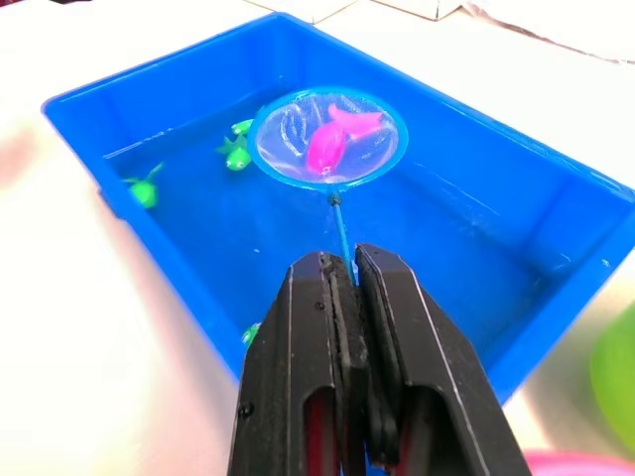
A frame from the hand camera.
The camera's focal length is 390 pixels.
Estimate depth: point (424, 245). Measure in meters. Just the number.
0.242

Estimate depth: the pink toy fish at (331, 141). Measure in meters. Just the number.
0.182

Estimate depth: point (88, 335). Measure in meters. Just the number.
0.238

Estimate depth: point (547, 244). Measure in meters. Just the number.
0.223

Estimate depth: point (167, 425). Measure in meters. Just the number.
0.202

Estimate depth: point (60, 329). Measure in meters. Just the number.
0.242

